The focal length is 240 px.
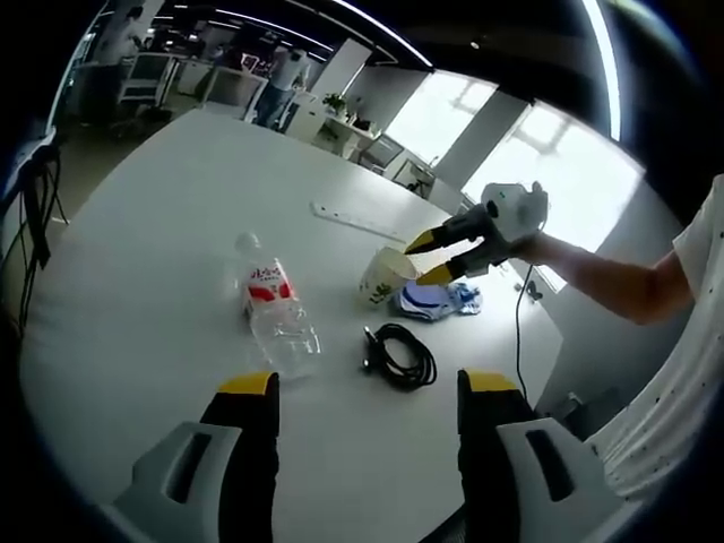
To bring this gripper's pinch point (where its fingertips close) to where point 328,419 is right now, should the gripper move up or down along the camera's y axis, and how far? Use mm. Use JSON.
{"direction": "down", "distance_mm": 100}

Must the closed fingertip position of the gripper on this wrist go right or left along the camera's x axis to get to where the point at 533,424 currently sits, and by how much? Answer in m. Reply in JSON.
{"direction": "right", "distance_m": 0.058}

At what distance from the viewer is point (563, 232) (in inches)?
70.64

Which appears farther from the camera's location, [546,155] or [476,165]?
[476,165]

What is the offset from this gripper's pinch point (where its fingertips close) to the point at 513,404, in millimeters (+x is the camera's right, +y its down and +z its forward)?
(59, 2, -55)

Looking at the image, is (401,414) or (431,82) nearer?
(401,414)

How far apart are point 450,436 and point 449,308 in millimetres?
288

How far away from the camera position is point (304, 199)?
0.510 meters

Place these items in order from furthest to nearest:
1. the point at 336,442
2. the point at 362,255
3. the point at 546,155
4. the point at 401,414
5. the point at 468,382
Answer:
the point at 546,155 → the point at 362,255 → the point at 401,414 → the point at 336,442 → the point at 468,382

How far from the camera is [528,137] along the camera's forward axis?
2105 mm

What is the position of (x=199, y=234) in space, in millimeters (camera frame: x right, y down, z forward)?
(-232, -47, 266)

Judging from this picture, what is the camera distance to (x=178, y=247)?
23.1 cm

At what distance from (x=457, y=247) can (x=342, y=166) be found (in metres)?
0.602

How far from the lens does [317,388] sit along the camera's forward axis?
0.731 ft

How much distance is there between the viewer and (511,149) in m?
2.302

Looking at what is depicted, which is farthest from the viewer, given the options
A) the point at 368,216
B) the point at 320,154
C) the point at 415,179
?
the point at 415,179

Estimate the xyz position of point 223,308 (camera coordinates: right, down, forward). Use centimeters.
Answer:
(-15.8, 4.3, 22.3)

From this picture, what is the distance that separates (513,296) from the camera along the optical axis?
1.038 meters

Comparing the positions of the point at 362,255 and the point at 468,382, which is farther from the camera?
the point at 362,255

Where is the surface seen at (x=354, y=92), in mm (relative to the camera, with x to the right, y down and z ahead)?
(-358, -4557, 4908)

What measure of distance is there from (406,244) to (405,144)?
3796 millimetres

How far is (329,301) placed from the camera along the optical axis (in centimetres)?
33.1

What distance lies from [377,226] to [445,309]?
28.2 centimetres

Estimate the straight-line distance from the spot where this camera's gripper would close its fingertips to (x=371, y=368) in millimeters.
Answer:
173

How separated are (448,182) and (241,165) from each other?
9.842ft

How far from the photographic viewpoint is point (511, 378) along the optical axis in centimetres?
46.3

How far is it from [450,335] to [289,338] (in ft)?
1.129
